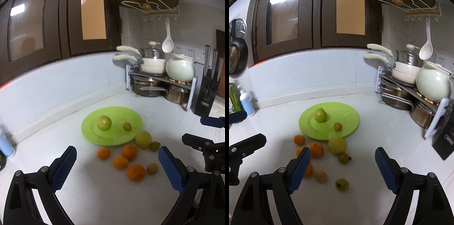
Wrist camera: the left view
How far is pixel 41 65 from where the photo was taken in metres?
0.371

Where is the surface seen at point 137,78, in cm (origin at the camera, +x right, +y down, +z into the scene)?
(13.6, -18.4, 54.6)

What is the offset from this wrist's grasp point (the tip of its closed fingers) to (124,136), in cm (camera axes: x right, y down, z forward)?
(3.3, 3.4, 19.9)

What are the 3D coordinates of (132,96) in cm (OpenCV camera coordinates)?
(11.7, -9.2, 60.1)

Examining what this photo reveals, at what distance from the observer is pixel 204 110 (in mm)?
359

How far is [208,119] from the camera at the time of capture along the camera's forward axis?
0.464ft

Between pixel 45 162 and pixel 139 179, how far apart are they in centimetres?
28.3

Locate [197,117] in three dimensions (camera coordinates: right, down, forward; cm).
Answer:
(40.2, 1.9, 38.2)

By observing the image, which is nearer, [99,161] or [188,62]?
[99,161]

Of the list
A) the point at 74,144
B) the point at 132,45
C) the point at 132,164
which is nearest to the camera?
the point at 132,164

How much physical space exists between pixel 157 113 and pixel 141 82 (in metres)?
0.197

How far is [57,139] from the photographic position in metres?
0.347

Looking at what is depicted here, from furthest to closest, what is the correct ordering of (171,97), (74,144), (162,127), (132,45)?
(132,45) → (171,97) → (162,127) → (74,144)

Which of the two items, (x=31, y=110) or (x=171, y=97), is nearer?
(x=31, y=110)

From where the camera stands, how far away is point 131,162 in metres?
0.256

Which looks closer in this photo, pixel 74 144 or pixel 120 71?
pixel 74 144

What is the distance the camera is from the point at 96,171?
0.786 feet

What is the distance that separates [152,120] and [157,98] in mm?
224

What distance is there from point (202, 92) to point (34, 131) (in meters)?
0.777

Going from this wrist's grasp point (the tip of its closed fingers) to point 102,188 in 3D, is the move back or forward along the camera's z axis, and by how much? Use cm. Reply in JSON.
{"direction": "forward", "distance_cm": 7.0}

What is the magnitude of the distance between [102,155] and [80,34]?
0.558 m

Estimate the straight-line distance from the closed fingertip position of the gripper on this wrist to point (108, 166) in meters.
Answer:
0.160

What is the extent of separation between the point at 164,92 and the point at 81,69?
1.602 feet

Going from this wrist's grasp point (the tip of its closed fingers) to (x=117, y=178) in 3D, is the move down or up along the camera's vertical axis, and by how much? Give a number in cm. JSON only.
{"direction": "down", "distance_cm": 11.8}

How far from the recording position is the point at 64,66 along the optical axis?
39.7 centimetres

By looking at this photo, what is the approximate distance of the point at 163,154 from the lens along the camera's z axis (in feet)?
0.303

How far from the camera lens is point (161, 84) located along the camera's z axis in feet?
1.758
